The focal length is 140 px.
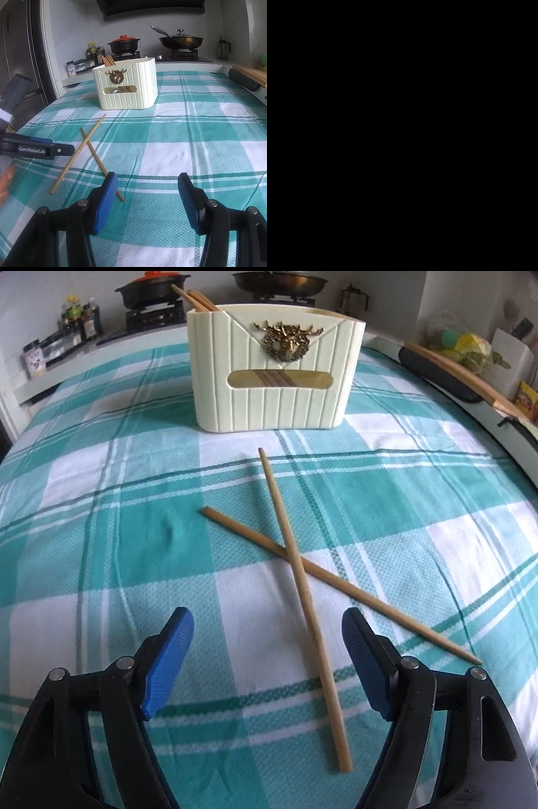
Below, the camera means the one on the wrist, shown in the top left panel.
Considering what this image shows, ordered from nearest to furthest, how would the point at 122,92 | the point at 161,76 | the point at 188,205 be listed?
the point at 188,205 < the point at 122,92 < the point at 161,76

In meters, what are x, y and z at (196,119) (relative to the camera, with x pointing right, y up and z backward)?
(0.138, 0.031, -0.297)

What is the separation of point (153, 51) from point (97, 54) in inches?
20.59

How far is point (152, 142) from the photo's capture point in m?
0.258

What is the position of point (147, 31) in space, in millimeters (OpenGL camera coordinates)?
(99, 931, -1066)

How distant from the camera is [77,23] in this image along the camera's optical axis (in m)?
0.924

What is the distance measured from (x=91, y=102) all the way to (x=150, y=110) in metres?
0.247

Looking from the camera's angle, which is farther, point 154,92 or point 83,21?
point 83,21

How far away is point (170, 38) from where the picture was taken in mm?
754

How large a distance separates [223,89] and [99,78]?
1.406 feet

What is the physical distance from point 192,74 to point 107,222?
2.392 feet

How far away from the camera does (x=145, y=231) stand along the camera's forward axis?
129 millimetres

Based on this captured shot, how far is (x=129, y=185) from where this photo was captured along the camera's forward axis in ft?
0.619

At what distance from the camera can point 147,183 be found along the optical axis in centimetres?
18.6

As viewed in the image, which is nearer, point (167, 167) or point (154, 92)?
point (167, 167)

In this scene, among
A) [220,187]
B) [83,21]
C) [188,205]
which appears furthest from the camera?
[83,21]

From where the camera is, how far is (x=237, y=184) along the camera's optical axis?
0.148 meters

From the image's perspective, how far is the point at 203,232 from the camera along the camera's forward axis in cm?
5.8

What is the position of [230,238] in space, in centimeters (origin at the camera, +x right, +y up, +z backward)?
(9.9, -11.2, -9.5)

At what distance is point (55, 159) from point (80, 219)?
23.9 cm

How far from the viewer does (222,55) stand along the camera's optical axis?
0.915m

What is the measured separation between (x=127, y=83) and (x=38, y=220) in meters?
0.342

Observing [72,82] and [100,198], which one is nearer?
[100,198]
